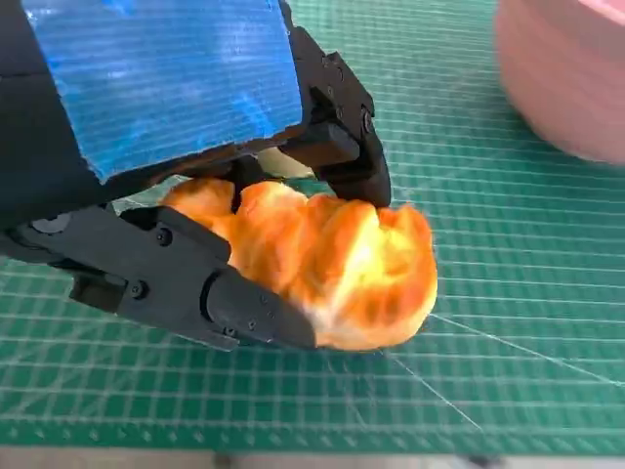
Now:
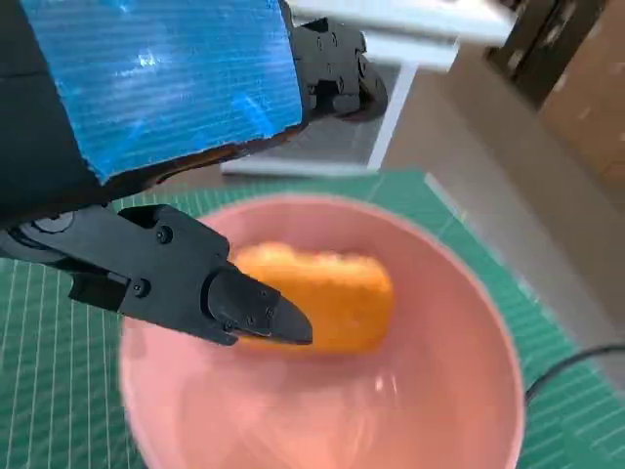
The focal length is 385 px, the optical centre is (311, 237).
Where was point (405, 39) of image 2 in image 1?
out of view
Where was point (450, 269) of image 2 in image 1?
out of view
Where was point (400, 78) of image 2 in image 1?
out of view
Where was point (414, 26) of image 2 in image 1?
out of view
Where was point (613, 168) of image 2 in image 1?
out of view
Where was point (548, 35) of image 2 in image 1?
out of view
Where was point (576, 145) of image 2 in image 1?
out of view
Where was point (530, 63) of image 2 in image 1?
out of view
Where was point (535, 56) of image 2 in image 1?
out of view
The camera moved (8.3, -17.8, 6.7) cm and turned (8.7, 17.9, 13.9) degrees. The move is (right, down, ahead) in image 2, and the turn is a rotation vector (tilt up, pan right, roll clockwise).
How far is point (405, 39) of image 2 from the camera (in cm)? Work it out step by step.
In image 1: out of view, so can't triangulate
Depth ≈ 100.8 cm
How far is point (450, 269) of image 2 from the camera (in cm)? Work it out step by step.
In image 1: out of view, so can't triangulate
Depth ≈ 23.8 cm
